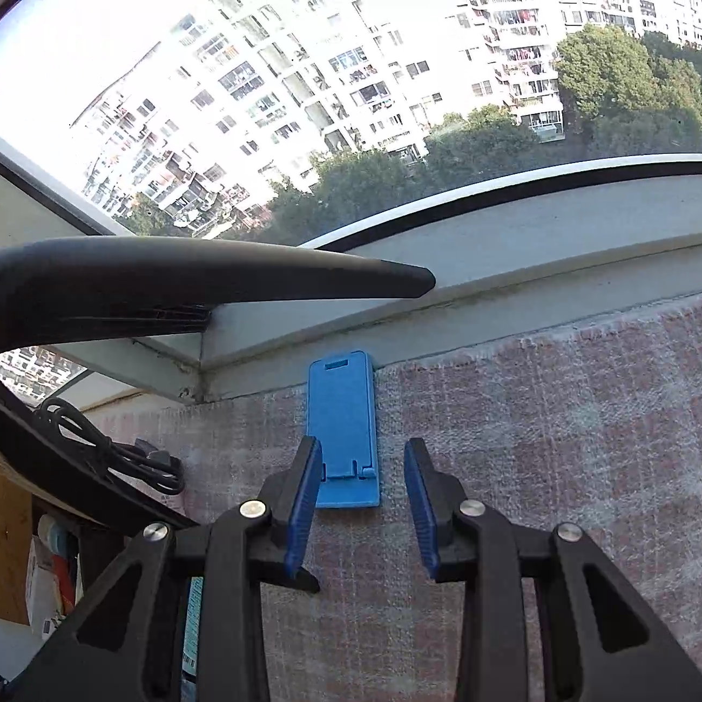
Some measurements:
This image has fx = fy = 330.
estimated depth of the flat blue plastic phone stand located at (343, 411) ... 15.9 centimeters
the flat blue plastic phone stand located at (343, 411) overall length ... 7.7 centimeters
